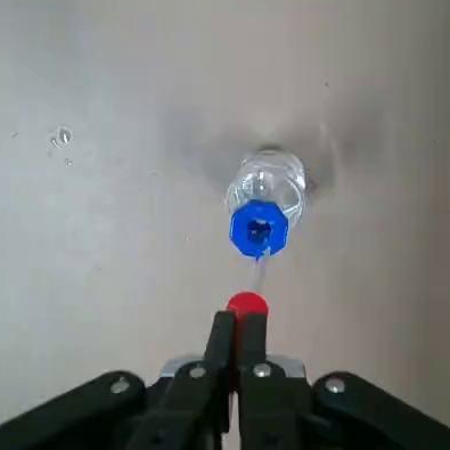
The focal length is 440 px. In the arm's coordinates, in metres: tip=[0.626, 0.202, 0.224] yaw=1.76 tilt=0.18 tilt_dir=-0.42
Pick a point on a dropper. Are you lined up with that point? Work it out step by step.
Dropper: pixel (248, 303)
Going straight down, the gripper lands at: (271, 223)
Error right in the image ≈ 0.002 m
Error up in the image ≈ 0.011 m, ignoring height (the point only appears below the landing spot because of the viewpoint)
Image right, in the arm's axes = (cos(yaw), sin(yaw)) = (cos(1.76), sin(1.76)) = (-0.188, 0.982)
Image up, in the arm's axes = (-sin(yaw), cos(yaw)) = (-0.982, -0.188)
Move = error right × image right + error up × image up = 0.002 × (-0.188, 0.982) + 0.011 × (-0.982, -0.188) = (-0.011, 0.000) m
Target = tip + move = (0.626, 0.202) + (-0.011, 0.000) = (0.615, 0.202) m
Distance to move = √((-0.011)² + 0.000²) = 0.011 m
Lined up (within 0.02 m)? 0.011 < 0.02, so yes
